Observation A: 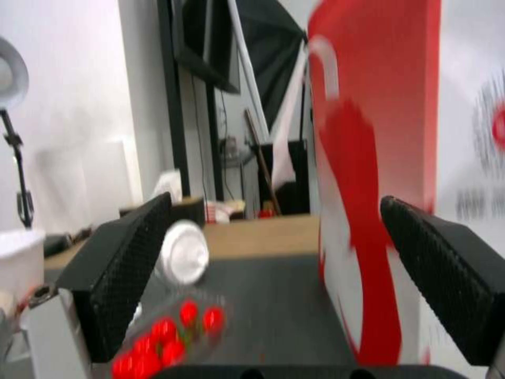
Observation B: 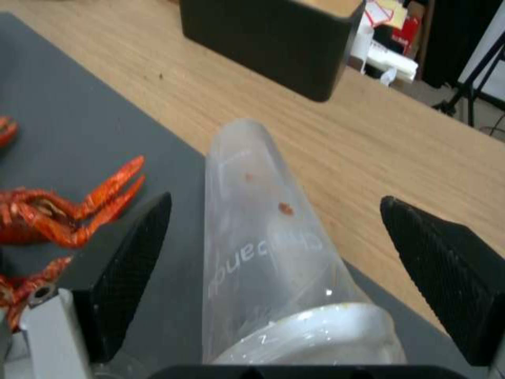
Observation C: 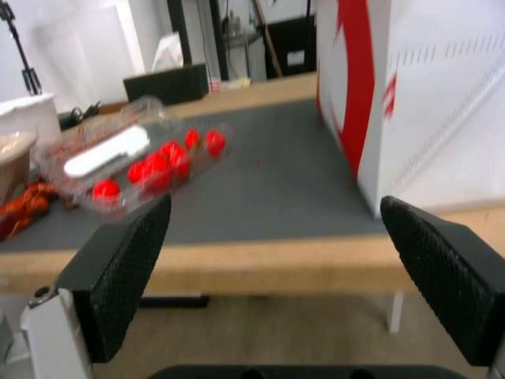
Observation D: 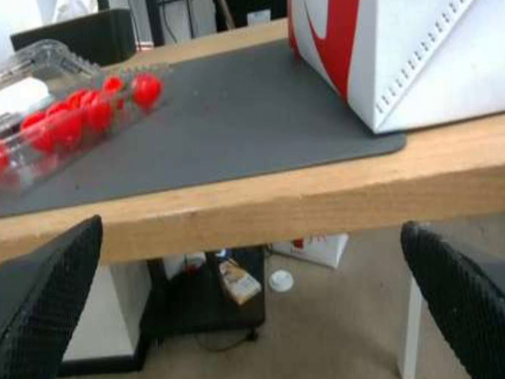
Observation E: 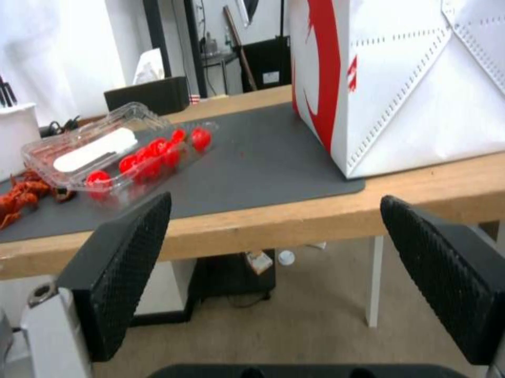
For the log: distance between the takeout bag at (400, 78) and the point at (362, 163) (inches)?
About 2.6 inches, straight-line.

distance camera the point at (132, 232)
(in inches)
3.4 inches or so.

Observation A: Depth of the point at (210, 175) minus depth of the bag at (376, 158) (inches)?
Around 49.1 inches deeper.

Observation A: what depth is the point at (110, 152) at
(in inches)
The depth is 31.7 inches.

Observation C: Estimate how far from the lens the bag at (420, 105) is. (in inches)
It's about 7.4 inches away.

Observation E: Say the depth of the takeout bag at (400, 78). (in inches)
Maybe 9.2 inches.

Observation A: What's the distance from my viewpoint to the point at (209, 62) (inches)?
Roughly 39.7 inches from the viewpoint.

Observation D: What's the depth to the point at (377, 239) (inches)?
It's roughly 60.4 inches from the lens.

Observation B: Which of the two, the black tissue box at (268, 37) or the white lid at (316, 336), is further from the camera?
The black tissue box is further away.

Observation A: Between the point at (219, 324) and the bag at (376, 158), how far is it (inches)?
~10.1 inches

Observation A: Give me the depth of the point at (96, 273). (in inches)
2.9 inches.

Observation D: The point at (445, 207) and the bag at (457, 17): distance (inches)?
Around 3.3 inches.

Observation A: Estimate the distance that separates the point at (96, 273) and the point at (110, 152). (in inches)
33.2 inches

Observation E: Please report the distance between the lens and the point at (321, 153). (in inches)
Maybe 13.1 inches.

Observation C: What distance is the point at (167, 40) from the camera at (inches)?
29.4 inches or so.

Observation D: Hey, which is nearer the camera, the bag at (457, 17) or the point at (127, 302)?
The bag at (457, 17) is closer to the camera.

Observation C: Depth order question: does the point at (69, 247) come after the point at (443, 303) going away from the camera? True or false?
True

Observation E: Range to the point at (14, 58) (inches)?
Maybe 33.7 inches.

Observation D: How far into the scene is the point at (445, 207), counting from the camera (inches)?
Roughly 7.9 inches from the viewpoint.

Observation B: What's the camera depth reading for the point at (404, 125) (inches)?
Close to 12.3 inches.

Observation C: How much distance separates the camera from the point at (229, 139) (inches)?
I'd say 15.5 inches.

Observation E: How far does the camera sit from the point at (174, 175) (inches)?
Roughly 14.1 inches from the viewpoint.

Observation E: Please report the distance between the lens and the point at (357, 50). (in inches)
About 8.8 inches from the camera.

